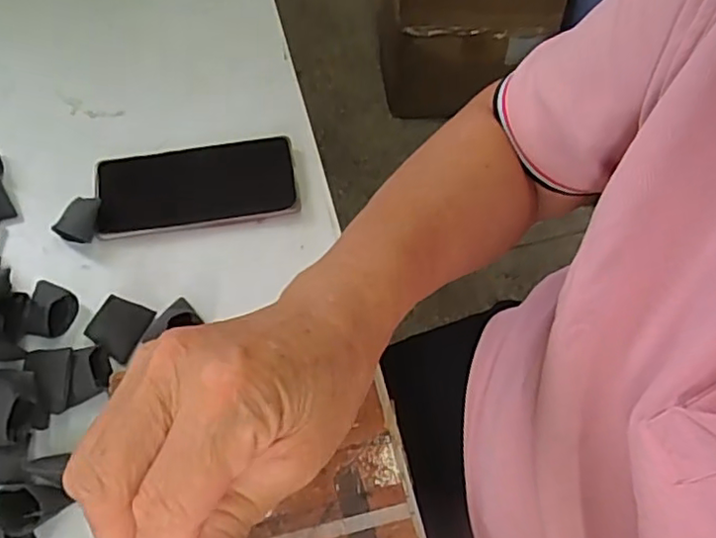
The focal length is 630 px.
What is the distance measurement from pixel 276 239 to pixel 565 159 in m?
0.254

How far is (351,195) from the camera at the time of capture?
1.468m

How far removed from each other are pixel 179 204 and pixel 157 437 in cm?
35.2

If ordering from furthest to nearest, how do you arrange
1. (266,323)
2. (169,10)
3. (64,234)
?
1. (169,10)
2. (64,234)
3. (266,323)

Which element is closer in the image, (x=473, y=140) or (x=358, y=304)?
(x=358, y=304)

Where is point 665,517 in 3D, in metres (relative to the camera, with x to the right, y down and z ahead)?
(0.132, 0.107, 0.270)

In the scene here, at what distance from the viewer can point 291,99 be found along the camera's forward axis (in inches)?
22.24

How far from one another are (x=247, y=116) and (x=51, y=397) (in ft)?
0.897

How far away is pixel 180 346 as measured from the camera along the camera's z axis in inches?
7.19

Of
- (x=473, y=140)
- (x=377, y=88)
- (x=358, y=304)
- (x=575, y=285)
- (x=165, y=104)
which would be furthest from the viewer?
(x=377, y=88)

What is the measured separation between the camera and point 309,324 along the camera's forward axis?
0.211 meters

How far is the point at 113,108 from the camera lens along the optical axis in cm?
56.3

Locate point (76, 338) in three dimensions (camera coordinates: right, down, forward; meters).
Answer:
(-0.203, 0.050, 0.454)

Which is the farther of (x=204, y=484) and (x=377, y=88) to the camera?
(x=377, y=88)

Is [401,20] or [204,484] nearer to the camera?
[204,484]

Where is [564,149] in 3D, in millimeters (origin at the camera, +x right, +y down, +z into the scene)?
(103, -60, 314)

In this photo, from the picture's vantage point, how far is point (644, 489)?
0.278 m

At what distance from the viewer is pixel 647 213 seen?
260 mm

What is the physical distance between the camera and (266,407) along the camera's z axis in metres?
0.176

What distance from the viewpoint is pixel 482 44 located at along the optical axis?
1312mm

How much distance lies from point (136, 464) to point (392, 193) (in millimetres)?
188

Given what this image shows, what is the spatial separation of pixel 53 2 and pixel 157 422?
0.616 meters

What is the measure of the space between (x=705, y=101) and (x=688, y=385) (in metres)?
0.110
